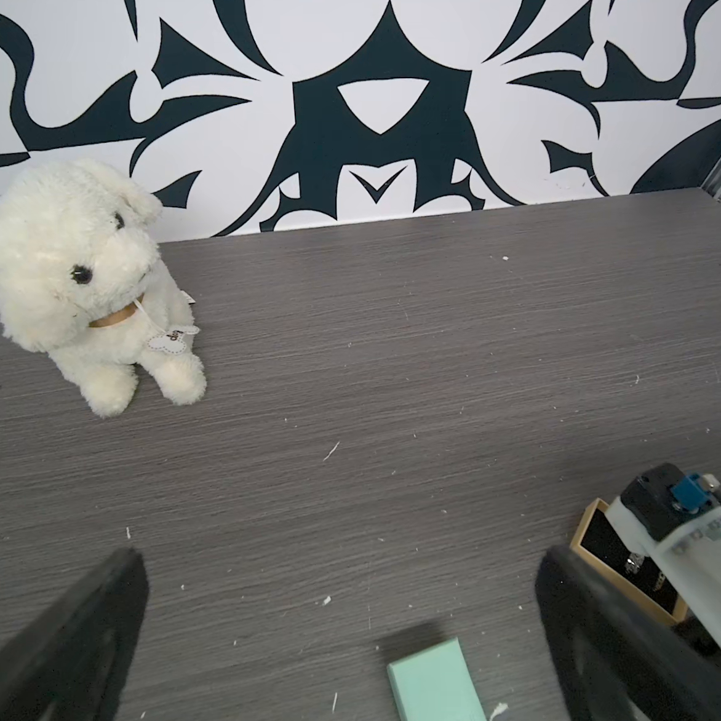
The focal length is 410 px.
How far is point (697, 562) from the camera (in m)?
0.231
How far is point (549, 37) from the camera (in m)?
0.529
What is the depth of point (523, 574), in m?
0.336
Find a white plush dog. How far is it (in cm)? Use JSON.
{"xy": [95, 307], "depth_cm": 31.7}
